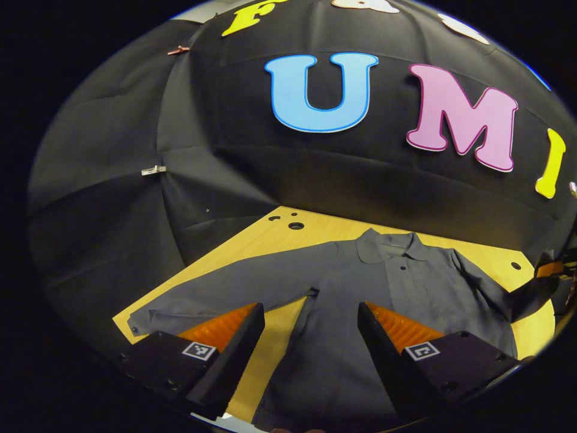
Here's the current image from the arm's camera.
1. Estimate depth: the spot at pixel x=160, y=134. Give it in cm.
It's 57.9 centimeters away.
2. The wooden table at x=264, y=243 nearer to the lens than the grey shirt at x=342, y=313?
no
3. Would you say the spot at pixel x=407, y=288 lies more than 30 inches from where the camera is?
no
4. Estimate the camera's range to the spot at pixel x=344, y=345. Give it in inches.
Roughly 8.9 inches from the viewpoint.
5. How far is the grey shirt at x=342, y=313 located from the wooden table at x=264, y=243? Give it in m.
It's about 0.321 meters.
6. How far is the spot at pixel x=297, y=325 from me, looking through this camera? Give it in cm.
27.5 centimeters.
